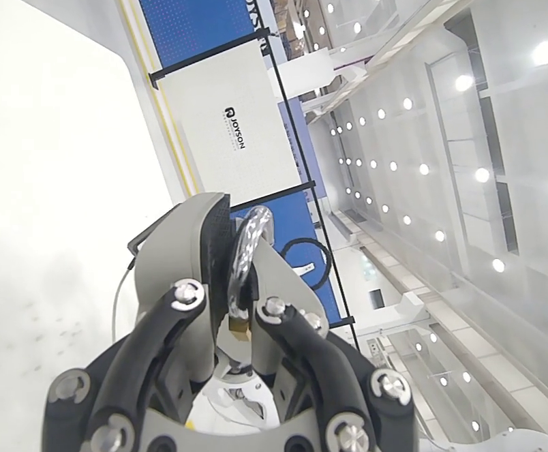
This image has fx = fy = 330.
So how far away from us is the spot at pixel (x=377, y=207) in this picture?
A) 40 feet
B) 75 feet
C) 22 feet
A
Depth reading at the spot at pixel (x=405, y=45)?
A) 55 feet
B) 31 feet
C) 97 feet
B
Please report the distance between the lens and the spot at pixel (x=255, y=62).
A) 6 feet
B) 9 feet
B
